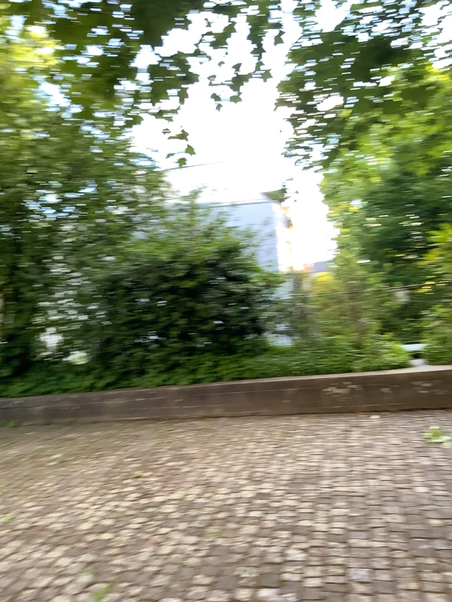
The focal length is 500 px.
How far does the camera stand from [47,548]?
2.78 metres

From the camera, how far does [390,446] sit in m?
4.08

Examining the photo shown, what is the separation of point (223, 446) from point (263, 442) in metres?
0.37

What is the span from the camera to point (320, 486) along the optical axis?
3.36m

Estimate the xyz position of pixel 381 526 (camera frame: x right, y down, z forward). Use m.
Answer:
(0.85, 1.27, 2.74)

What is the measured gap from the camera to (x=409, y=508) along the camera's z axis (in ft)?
9.58

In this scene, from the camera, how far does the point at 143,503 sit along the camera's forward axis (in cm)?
330

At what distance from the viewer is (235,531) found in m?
2.82

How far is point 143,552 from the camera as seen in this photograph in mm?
2656

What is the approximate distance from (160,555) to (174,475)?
1210mm

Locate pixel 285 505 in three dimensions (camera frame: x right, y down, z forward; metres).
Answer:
(0.37, 1.30, 3.10)

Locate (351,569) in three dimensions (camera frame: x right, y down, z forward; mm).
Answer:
(591, 1291, 2361)

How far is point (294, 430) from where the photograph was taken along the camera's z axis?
496 cm

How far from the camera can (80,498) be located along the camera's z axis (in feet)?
11.3
